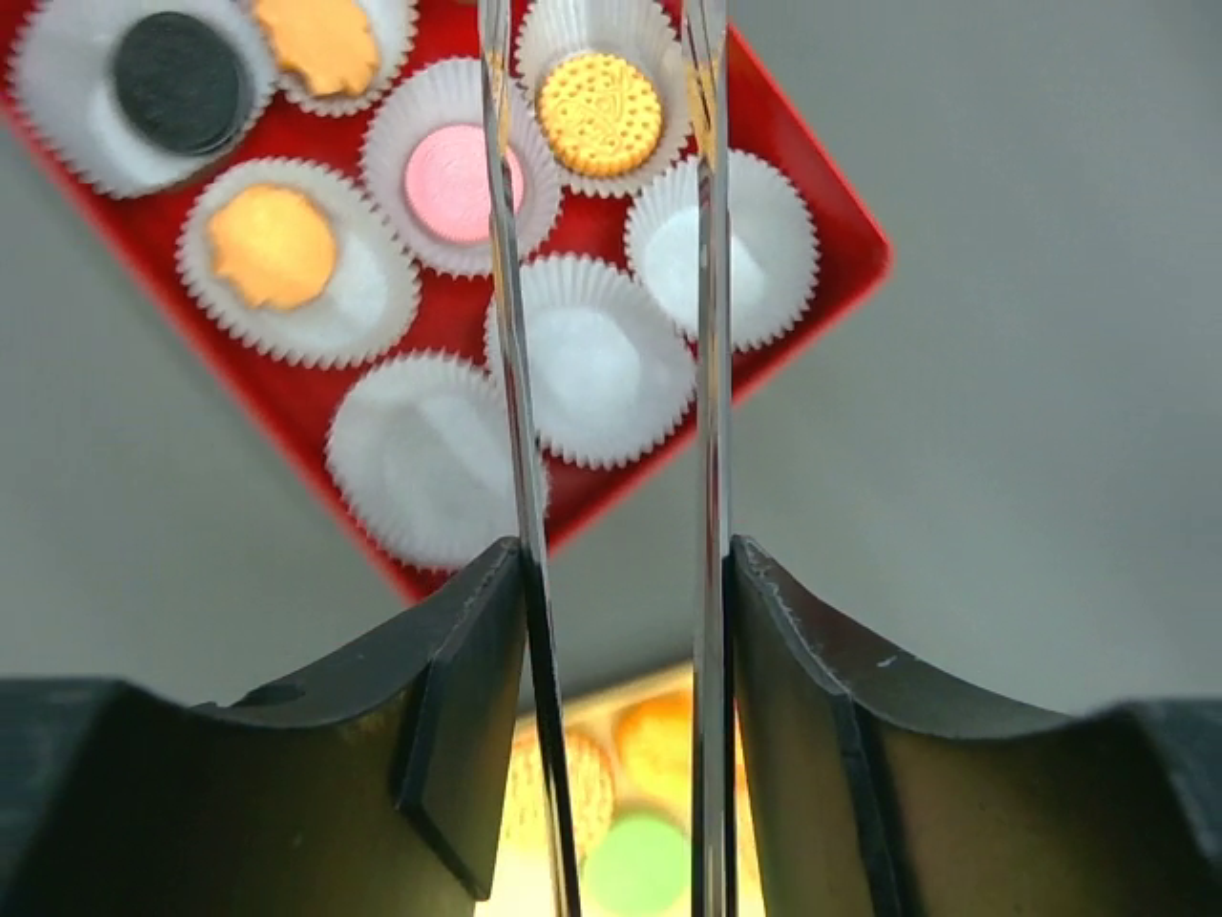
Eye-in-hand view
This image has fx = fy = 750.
### Sweeping your eyes across the image from right to left, which do you reach first, the black cookie near column 180, row 77 or the round orange cookie near column 600, row 106?
(A) the black cookie
(B) the round orange cookie
(B)

### If this photo were rotated 180 degrees, would the red box near column 291, row 402 end up left of centre?
(A) no
(B) yes
(A)

### If the black cookie near column 180, row 77 were nudged slightly to the right from the camera's view, would the black cookie near column 180, row 77 and the round orange cookie near column 600, row 106 end up closer together or further apart?
(A) further apart
(B) closer together
(B)

